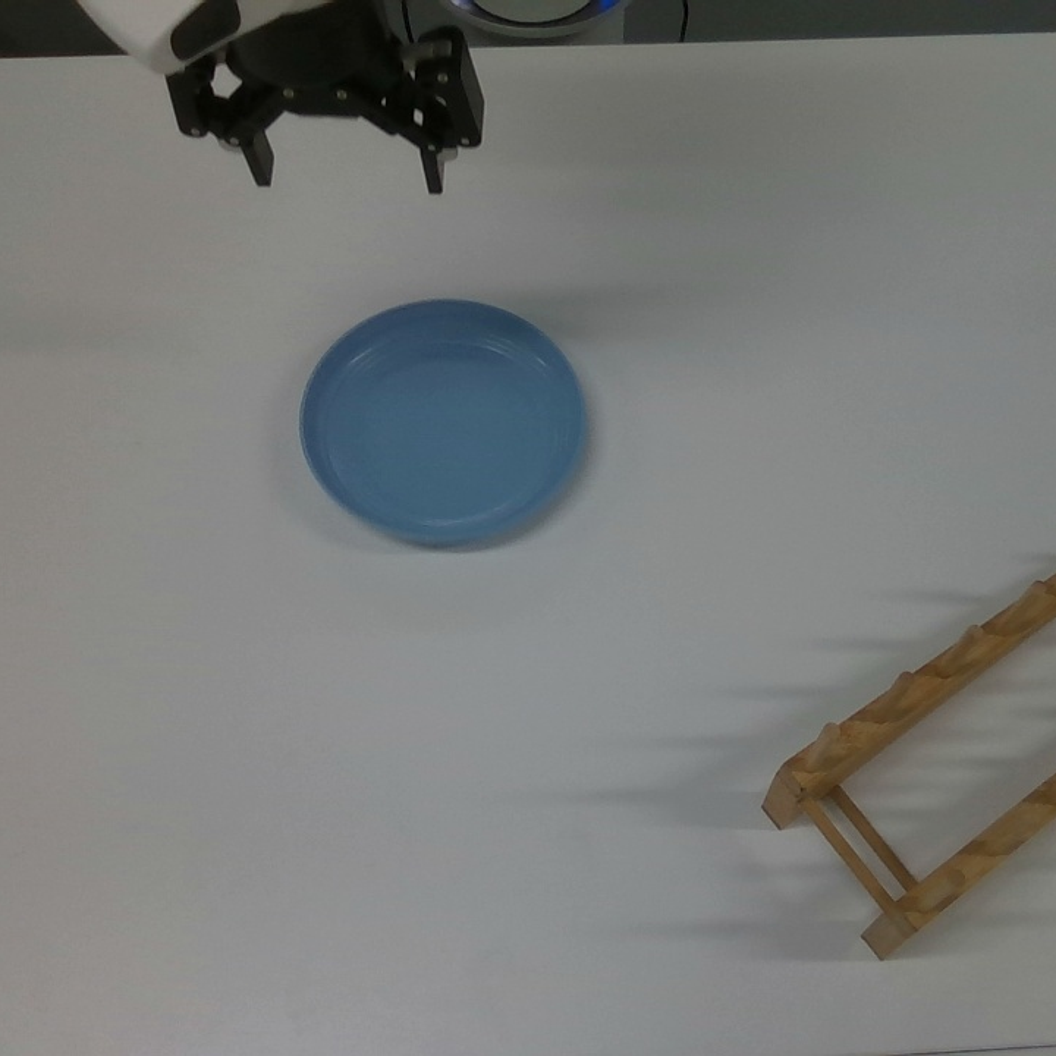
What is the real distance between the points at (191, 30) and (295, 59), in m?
0.066
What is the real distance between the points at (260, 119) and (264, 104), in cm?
1.3
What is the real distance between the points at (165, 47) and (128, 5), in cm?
2.0
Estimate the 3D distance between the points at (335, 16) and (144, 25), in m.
0.086
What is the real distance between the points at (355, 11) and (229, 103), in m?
0.131
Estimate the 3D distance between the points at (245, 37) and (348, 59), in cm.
4.5
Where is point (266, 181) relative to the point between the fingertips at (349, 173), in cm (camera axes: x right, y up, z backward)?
-4.3, -0.7, 0.9
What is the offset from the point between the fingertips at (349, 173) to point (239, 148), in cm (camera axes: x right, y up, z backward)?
-5.1, 0.5, 3.0
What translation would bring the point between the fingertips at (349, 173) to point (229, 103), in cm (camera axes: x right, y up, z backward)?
-5.1, 2.4, 4.6
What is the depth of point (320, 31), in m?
0.568
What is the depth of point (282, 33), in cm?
56.4
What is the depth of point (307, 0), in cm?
54.1
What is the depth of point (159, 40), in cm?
51.2
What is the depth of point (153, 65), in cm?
52.0
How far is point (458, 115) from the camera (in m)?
0.649
